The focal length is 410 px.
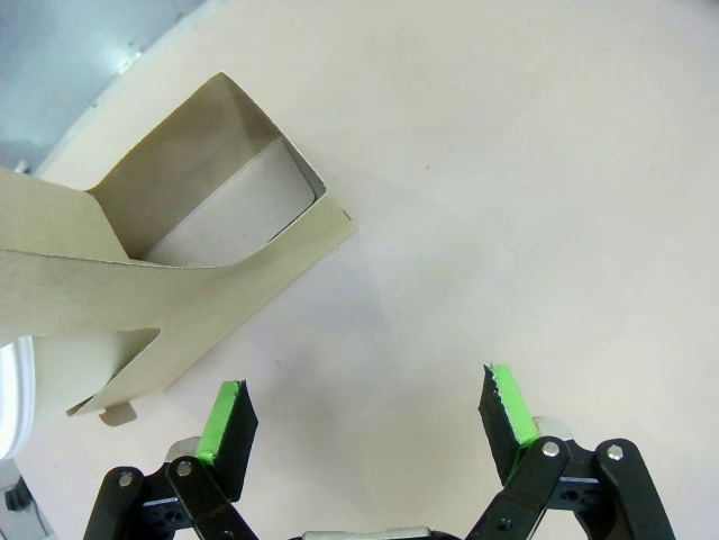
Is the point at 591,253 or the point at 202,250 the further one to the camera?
the point at 202,250

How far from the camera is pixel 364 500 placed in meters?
0.23

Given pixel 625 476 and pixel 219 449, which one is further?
pixel 219 449

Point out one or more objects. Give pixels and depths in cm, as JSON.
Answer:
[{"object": "brown cardboard carrier", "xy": [208, 248], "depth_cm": 25.6}]

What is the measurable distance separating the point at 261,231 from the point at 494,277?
0.15 meters

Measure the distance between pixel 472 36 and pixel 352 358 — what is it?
0.23m

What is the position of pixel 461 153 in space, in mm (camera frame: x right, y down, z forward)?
(63, -75, 238)

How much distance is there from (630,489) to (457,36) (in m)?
0.28

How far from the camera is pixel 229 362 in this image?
0.25 metres

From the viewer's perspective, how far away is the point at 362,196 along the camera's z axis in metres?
0.24

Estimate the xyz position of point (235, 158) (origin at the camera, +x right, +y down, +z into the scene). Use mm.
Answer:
(-77, -73, 238)

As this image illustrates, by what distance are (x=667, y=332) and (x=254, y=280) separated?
25.5cm

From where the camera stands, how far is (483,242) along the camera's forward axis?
0.23 m

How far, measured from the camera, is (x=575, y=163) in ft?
0.75

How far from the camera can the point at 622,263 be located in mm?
218

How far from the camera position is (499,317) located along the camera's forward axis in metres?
0.23

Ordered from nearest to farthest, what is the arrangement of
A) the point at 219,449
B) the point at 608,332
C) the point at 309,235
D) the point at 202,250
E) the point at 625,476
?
the point at 625,476
the point at 219,449
the point at 309,235
the point at 608,332
the point at 202,250

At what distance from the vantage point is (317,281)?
0.24 m
